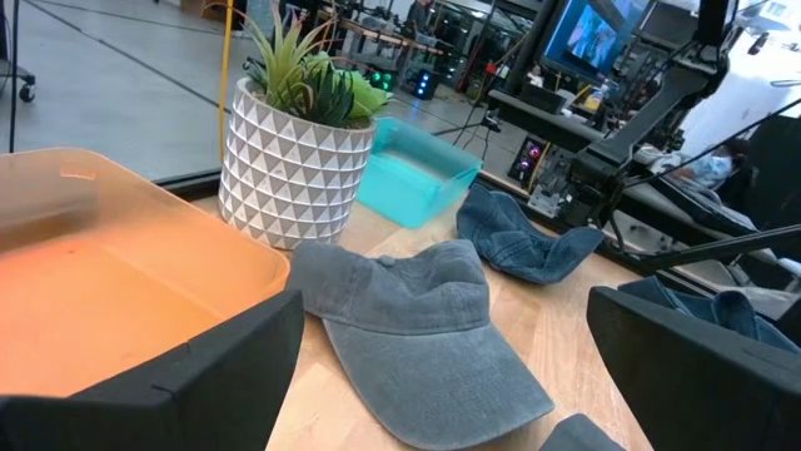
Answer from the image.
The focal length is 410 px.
In the photo, the orange tray at x=129, y=271 appears, relative to the hat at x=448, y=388, more to the left.
If the orange tray at x=129, y=271 were picked up and set down at the teal tray at x=407, y=192, it would have traveled across the image to the right.
the depth move for the teal tray at x=407, y=192 to reach the hat, relative to the camera, is closer
Distance to the camera of the orange tray at x=129, y=271, compared with the teal tray at x=407, y=192: closer.
The vertical direction in the picture that takes the hat to the teal tray at x=407, y=192 is up.
